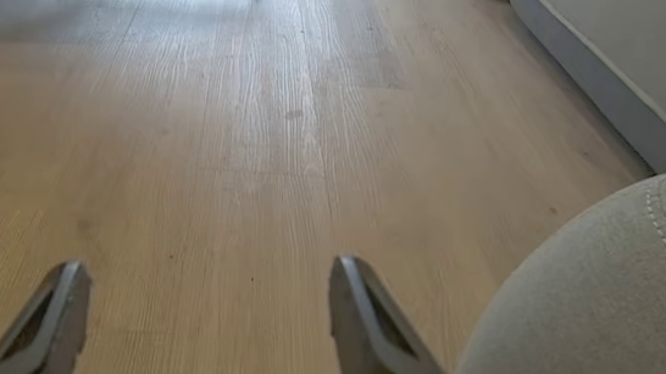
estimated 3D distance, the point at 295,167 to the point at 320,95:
22 centimeters
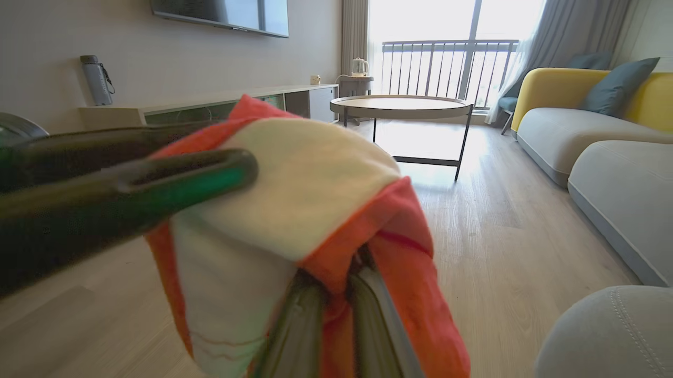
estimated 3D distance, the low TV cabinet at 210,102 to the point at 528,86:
255 centimeters
